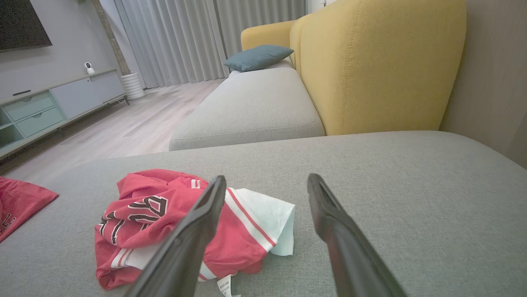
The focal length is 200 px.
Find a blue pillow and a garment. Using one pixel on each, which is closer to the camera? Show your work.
Blue pillow: at (251, 60), depth ≈ 159.5 cm
Garment: at (143, 186), depth ≈ 28.8 cm
Compare the depths: 28.8 < 159.5
Closer: garment
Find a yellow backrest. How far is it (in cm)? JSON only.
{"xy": [381, 45], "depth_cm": 46.7}
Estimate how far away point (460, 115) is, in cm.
50.6
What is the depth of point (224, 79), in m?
3.60
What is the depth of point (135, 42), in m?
3.46
